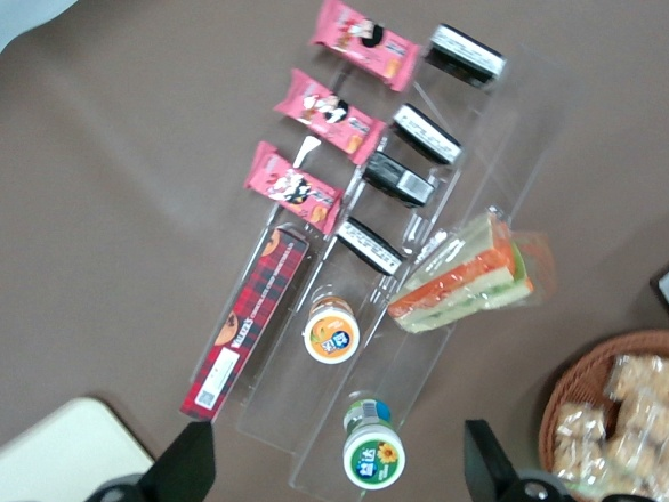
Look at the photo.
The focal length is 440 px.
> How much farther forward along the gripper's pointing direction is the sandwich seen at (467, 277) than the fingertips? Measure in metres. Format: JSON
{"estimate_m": 0.226}
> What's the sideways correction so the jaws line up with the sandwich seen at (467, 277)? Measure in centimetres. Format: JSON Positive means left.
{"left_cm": -9.1}
